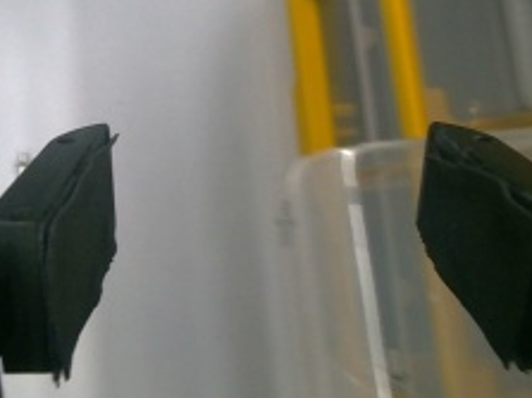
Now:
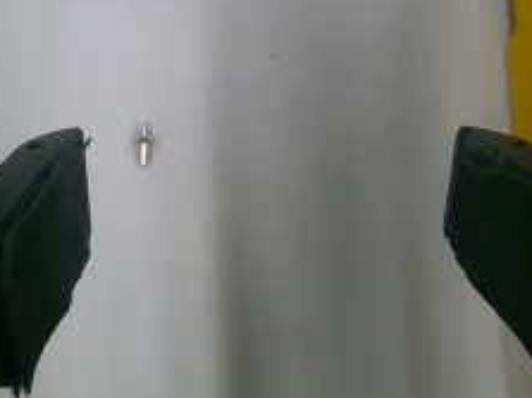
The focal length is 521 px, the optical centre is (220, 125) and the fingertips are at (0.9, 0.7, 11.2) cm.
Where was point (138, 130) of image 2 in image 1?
[19, 157]
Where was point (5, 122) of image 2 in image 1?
out of view
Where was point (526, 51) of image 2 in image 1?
[301, 94]
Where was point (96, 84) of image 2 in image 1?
out of view
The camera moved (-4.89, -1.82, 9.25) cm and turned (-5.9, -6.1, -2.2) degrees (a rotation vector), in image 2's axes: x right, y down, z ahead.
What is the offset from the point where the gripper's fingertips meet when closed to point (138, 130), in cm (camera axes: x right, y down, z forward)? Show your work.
Match in image 1: (19, 157)
Lens distortion: small
Corrected for the turn = (19, 157) rotated by (5.9, 6.1, 2.2) degrees = (80, 97)
Disparity in x = 80 - 138 = -58 px
Pixels from centre = 80 - 220 = -140 px
Depth = (focal length * move right - pixels from centre * move ahead) / disparity = (521 * (-4.89) - (-140) * 9.25) / (-58) = (-2547.69 - (-1295)) / (-58) = -1252.69 / (-58) = 21.6 cm
Right of the camera = (x - centre x) * depth / focal length = (138 - 220) * 21.6 / 521 = -3.4 cm
Down from the camera = (y - centre y) * depth / focal length = (130 - 125) * 21.6 / 521 = 0.2 cm
Offset = (right, down, depth) - fingertips = (-3.4, 0.2, 21.6) - (0.9, 0.7, 11.2) = (-4.3, -0.5, 10.4) cm
Is that point where the fingertips would close? no
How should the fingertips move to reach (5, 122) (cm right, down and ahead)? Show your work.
Match in image 1: out of view, so can't triangulate
Estimated depth ≈ 21.4 cm
Right of the camera = (x - centre x) * depth / focal length = (5 - 220) * 21.4 / 521 = -8.8 cm
Down from the camera = (y - centre y) * depth / focal length = (122 - 125) * 21.4 / 521 = -0.1 cm
Offset = (right, down, depth) - fingertips = (-8.8, -0.1, 21.4) - (0.9, 0.7, 11.2) = (-9.7, -0.8, 10.2) cm
Is that point where the fingertips would close? no
